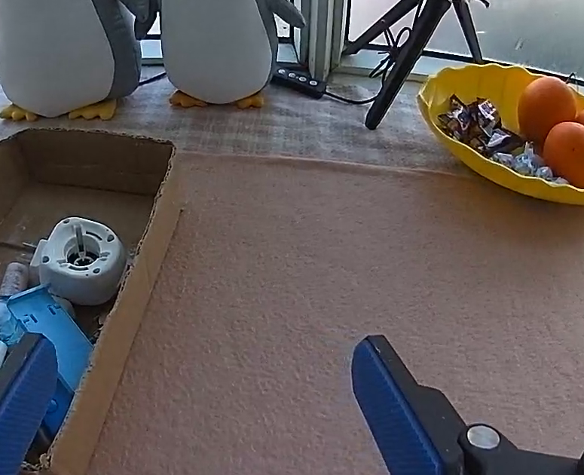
Depth comparison of the point at column 65, row 402 and the point at column 55, row 7: the farther is the point at column 55, row 7.
The range from the camera to the point at column 291, row 249 is 37.1 centimetres.
Looking through the camera, the point at column 579, row 213 is about 42.3 centimetres away.
The distance between the lens and the point at column 521, row 23 is 52.5 centimetres.
Checking the point at column 27, row 185 against the point at column 59, row 93, the farther from the camera turns out to be the point at column 59, row 93.
Between the point at column 55, row 7 and the point at column 291, row 249, the distance is 34.1 centimetres.
